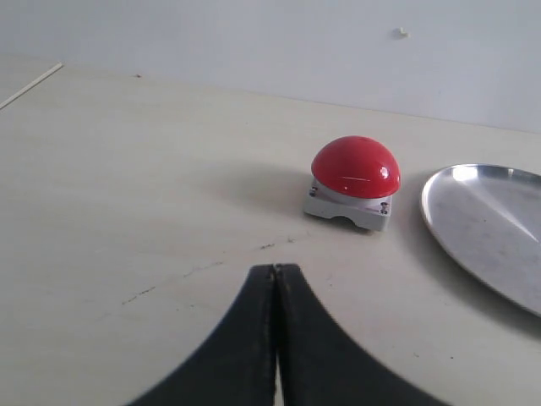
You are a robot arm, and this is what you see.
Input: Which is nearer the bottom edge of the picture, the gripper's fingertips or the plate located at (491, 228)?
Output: the gripper's fingertips
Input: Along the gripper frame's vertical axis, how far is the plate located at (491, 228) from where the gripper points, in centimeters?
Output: down 13.3 centimeters
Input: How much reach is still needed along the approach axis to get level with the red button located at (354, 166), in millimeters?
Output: 290 millimeters
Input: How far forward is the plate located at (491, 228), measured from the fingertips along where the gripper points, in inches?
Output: 12.2 inches
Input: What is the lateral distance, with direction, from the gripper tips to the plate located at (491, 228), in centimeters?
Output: right 24.0 centimeters
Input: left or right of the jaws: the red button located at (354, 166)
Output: right
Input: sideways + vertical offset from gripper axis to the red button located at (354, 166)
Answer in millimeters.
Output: right 83 millimeters; down 55 millimeters
